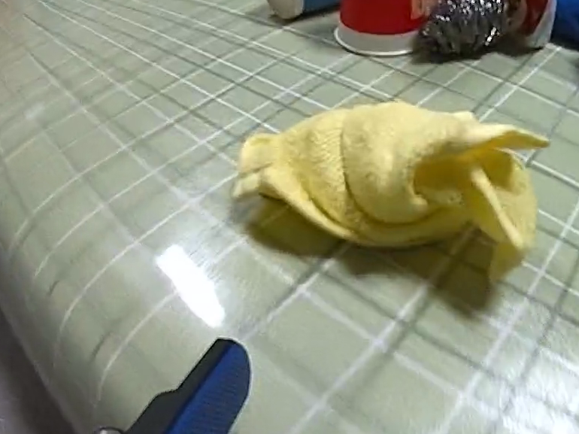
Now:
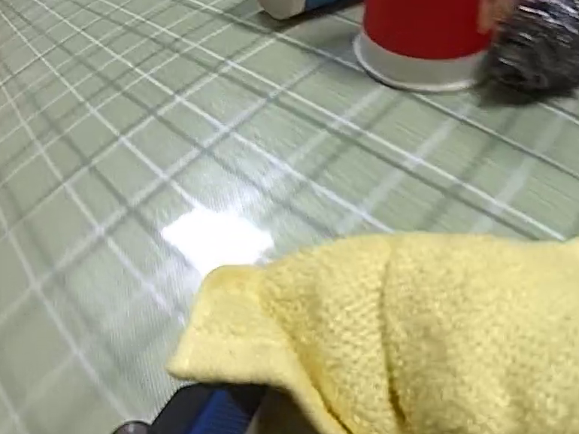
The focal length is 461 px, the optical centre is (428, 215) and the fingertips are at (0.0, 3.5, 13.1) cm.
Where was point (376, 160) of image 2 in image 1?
[343, 88]
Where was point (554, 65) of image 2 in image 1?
[459, 35]
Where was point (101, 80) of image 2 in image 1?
[161, 51]
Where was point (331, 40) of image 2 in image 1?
[320, 30]
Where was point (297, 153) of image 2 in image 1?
[295, 85]
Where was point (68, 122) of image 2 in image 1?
[139, 72]
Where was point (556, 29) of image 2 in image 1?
[460, 12]
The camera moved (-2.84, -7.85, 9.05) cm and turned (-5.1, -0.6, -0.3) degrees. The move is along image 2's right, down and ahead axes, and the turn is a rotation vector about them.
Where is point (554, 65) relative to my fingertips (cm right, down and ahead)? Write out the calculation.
In image 1: (459, 35)
Lens distortion: large, but it has little effect on this depth
With the camera's turn undone = (459, 35) rotated by (5.1, 0.6, 0.3) degrees = (466, -14)
Shift in x = 466 − 554 = -88 px
Pixels from centre = 466 − 428 = 38 px
Depth = (focal length × move right − pixels from centre × move ahead) ÷ shift = (461 × (-2.84) − 38 × 9.05) ÷ (-88) = (-1309.24 − 343.9) ÷ (-88) = -1653.14 ÷ (-88) = 18.8 cm
Right of the camera ≈ 5.5 cm
Down from the camera ≈ -6.6 cm
Offset = (right, down, depth) − fingertips = (5.5, -6.6, 18.8) − (0.0, 3.5, 13.1) = (5.5, -10.1, 5.7) cm
Is that point where the fingertips would close? no
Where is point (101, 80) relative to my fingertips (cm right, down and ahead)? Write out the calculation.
In image 1: (161, 51)
Lens distortion: too large to triangulate
Depth ≈ 18.2 cm
Right of the camera ≈ -16.5 cm
Down from the camera ≈ -6.8 cm
Offset = (right, down, depth) − fingertips = (-16.5, -6.8, 18.2) − (0.0, 3.5, 13.1) = (-16.5, -10.3, 5.1) cm
Is that point where the fingertips would close? no
